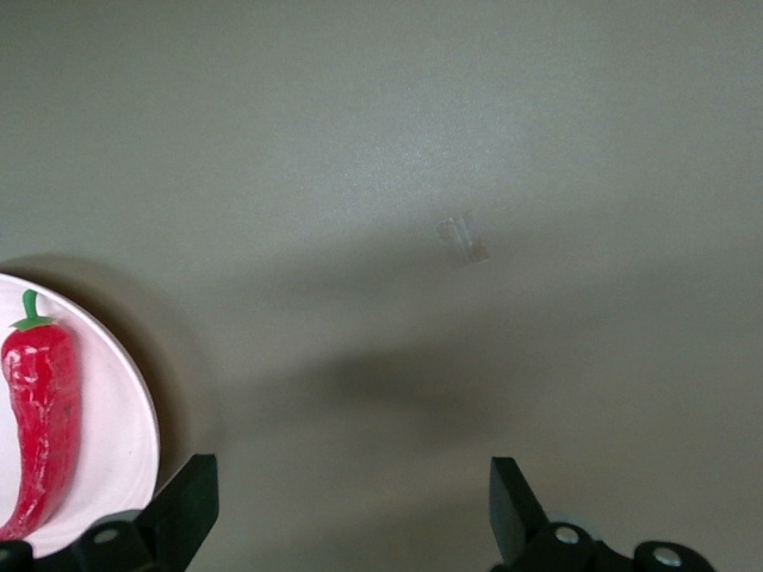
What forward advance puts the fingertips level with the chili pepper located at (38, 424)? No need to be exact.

9 centimetres

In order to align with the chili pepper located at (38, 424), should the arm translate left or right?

left

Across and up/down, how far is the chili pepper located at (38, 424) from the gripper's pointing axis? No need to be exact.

18 centimetres left, 2 centimetres down

